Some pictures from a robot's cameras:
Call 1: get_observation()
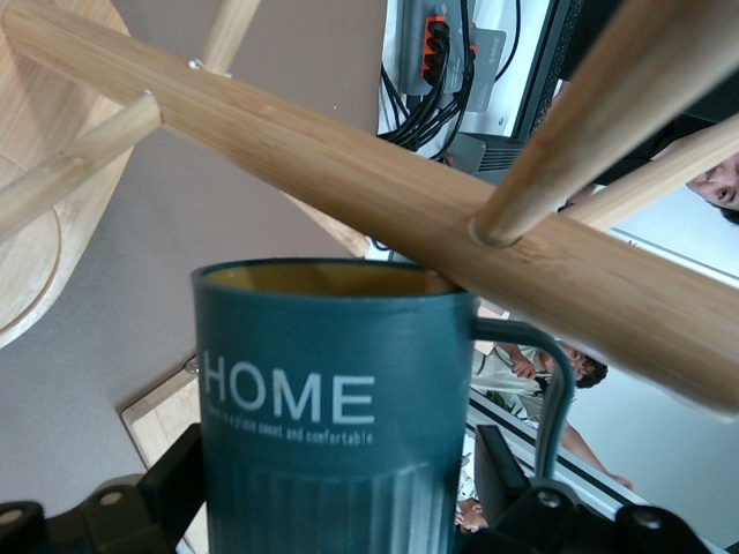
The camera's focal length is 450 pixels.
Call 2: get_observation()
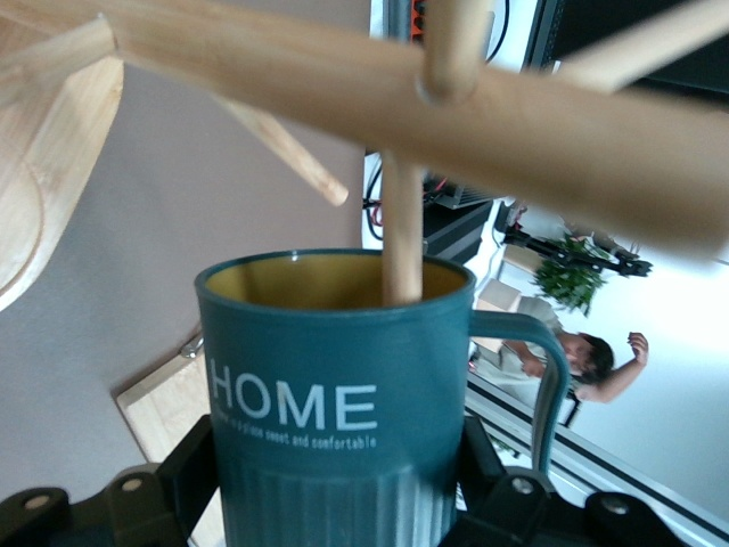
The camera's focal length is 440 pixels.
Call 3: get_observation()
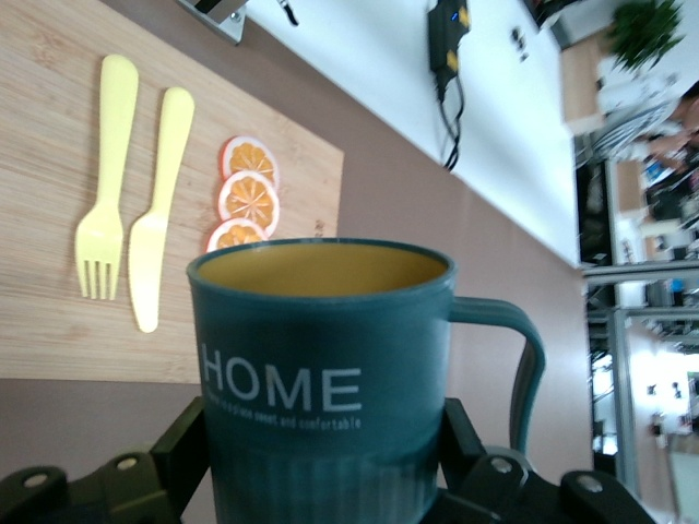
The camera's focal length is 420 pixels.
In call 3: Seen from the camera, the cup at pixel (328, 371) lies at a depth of 4 in.
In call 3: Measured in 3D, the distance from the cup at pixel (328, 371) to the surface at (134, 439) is 10 in.
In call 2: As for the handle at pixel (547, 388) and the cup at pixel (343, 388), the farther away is the handle.
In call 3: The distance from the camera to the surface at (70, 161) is 10 in.
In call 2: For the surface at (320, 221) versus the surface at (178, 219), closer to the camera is the surface at (178, 219).
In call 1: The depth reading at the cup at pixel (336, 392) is 4 in.
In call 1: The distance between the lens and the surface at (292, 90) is 14 in.
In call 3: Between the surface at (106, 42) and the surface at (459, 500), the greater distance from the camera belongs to the surface at (106, 42).
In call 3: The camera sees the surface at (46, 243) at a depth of 9 in.
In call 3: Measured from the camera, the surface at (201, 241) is 12 in away.
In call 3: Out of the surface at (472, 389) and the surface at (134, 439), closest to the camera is the surface at (134, 439).
